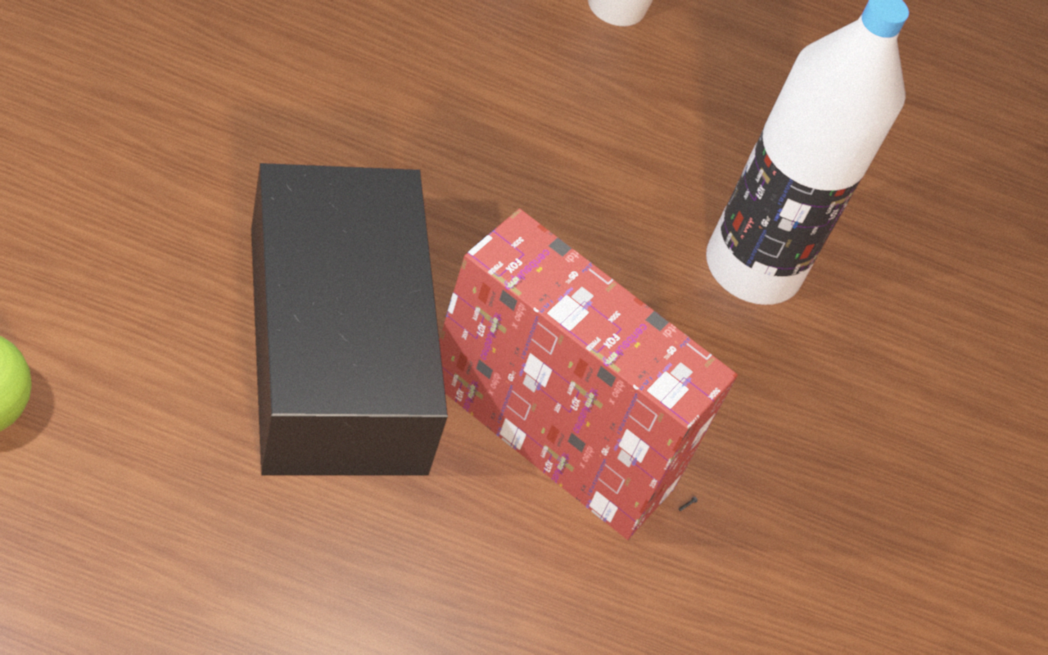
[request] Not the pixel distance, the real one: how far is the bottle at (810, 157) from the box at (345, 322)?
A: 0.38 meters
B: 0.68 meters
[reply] A
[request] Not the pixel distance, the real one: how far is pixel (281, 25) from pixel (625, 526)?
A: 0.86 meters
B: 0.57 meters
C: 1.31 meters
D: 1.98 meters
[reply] B
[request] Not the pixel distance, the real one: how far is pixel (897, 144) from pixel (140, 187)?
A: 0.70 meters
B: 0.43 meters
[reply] A
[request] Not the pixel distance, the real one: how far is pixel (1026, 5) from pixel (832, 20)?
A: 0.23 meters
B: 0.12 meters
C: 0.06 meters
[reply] A
